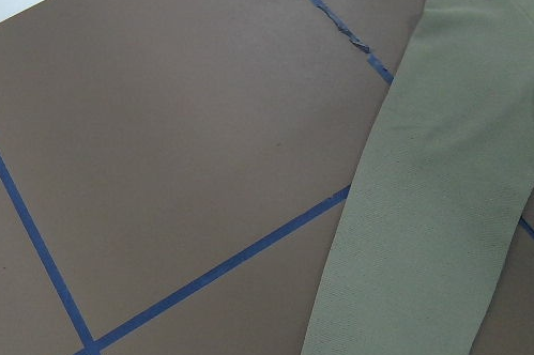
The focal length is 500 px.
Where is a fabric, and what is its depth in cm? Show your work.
Pixel: (446, 172)
Edges: (354, 182), (512, 235)
Size in pixels = √((512 − 354)² + (235 − 182)²) = 167 px
Actual size ≈ 14.9 cm
Depth = focal length × actual size / size in pixels = 500 × 14.9 / 167 = 44.6 cm
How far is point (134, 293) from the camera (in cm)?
46.5
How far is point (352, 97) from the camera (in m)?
0.53
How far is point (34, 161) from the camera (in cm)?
52.4
